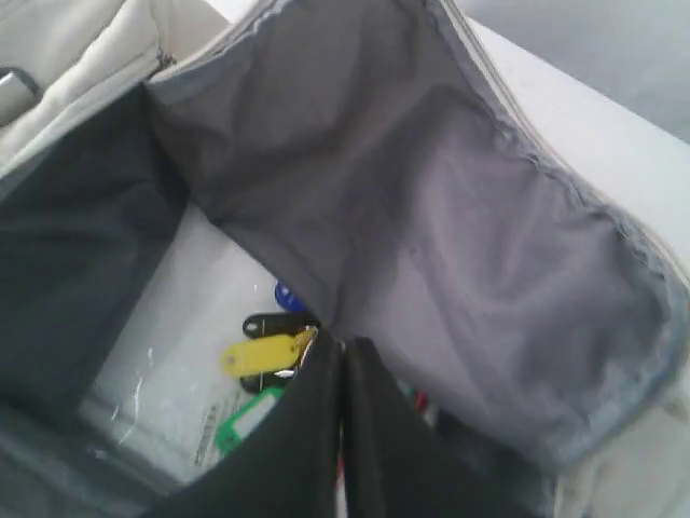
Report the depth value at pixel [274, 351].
32.7 cm
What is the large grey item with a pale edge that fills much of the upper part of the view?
A fabric flap or lining
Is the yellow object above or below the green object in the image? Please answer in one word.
Above
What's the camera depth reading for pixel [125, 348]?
32.9 cm
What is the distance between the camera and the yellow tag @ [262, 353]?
32.5 cm
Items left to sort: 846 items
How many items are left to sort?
There are 846 items left to sort.
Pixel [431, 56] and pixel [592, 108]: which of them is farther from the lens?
pixel [592, 108]
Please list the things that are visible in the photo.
The photo shows an open fabric container with a grey lining, several small coloured objects inside it, and a dark, blurred shape in the foreground.
